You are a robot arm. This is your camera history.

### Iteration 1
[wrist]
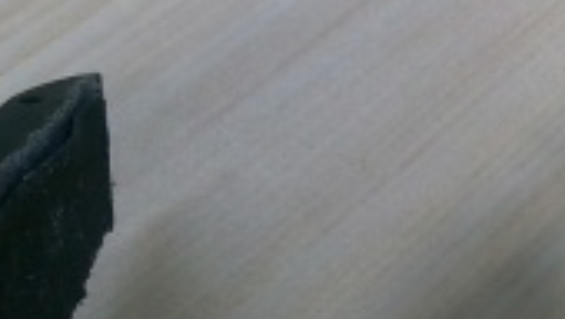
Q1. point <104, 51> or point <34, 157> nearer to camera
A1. Point <34, 157>.


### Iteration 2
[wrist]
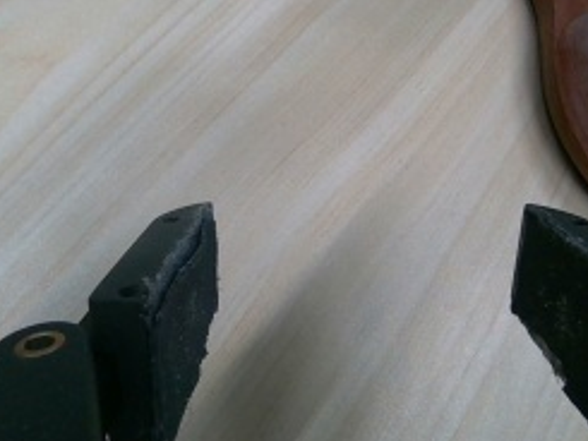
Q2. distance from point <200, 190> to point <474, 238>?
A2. 8.7 cm.

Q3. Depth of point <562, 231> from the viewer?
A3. 8.5 cm.

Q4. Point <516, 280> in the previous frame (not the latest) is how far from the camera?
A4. 11.7 cm.


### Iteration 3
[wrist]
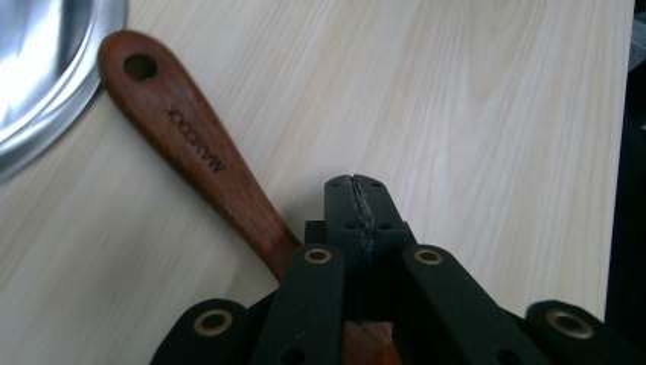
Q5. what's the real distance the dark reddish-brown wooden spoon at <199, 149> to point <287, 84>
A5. 4.3 cm.

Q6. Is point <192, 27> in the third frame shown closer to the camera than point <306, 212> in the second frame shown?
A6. Yes.

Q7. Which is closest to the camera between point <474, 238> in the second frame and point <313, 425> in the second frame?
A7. Point <313, 425> in the second frame.


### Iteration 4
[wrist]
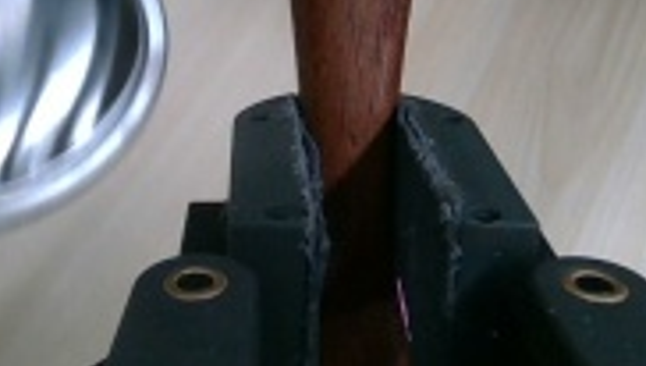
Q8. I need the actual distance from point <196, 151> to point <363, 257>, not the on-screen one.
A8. 16.1 cm.

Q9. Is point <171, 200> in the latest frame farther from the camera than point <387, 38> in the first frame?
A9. Yes.

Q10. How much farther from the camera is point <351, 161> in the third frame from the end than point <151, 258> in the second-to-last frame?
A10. 6.7 cm.

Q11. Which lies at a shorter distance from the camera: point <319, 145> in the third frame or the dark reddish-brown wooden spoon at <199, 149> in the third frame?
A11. The dark reddish-brown wooden spoon at <199, 149> in the third frame.

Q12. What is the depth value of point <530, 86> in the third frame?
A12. 14.3 cm.

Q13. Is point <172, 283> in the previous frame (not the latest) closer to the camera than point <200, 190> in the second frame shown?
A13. Yes.

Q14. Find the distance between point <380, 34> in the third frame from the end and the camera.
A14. 18.7 cm.

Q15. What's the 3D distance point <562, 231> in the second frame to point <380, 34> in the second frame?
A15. 12.4 cm.

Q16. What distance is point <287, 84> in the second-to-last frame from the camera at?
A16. 12.2 cm.

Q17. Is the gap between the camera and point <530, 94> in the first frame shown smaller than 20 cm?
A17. Yes.

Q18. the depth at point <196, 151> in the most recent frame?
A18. 24.7 cm.

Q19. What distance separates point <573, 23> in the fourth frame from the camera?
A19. 31.2 cm.

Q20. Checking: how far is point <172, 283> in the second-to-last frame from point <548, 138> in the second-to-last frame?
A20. 15.4 cm.

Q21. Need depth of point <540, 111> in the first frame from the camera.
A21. 12.7 cm.

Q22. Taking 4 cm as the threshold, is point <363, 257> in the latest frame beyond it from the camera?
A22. Yes.

